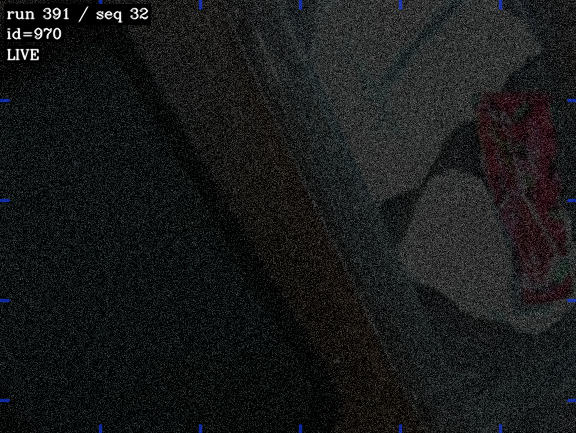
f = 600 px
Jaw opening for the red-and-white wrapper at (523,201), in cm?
For the red-and-white wrapper at (523,201), the width is 4.4 cm.
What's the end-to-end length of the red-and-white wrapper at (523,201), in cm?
The true length of the red-and-white wrapper at (523,201), not its pixel size, is 13.7 cm.
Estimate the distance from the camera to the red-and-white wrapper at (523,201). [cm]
The red-and-white wrapper at (523,201) appears at a camera distance of 37.4 cm.
